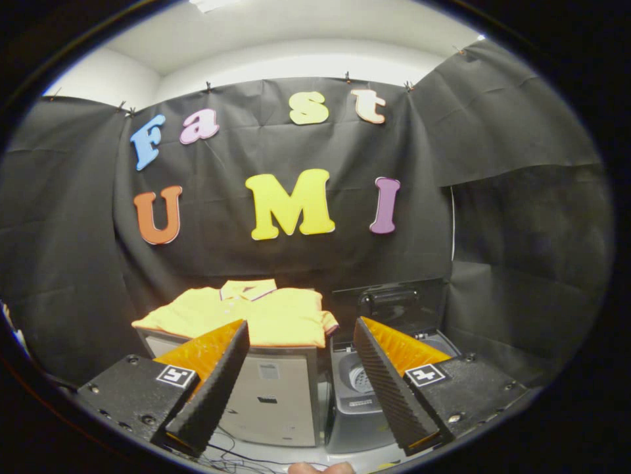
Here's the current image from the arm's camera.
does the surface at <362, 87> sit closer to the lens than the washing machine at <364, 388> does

No

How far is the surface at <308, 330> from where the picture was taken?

Roughly 0.329 metres

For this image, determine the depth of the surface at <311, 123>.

Roughly 0.865 metres

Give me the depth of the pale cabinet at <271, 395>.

Roughly 0.294 metres

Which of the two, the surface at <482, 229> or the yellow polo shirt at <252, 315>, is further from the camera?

The surface at <482, 229>

